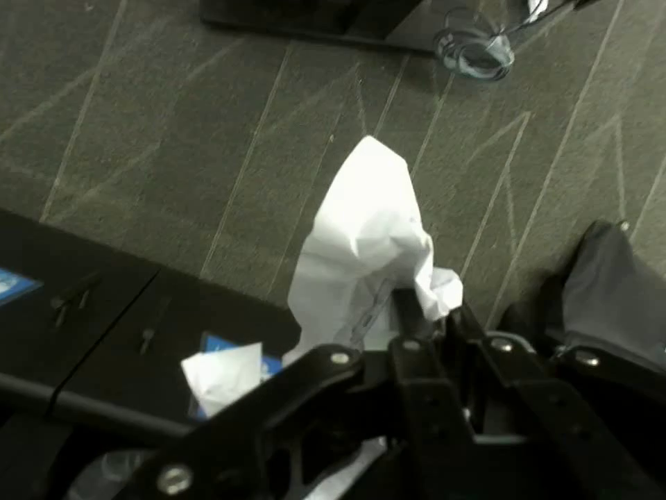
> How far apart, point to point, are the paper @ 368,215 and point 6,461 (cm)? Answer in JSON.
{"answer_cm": 28.6}
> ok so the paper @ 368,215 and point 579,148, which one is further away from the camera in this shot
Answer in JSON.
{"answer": "point 579,148"}
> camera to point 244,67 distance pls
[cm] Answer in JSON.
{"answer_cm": 100.2}
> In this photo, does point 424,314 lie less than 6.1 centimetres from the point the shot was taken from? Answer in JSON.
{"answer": false}
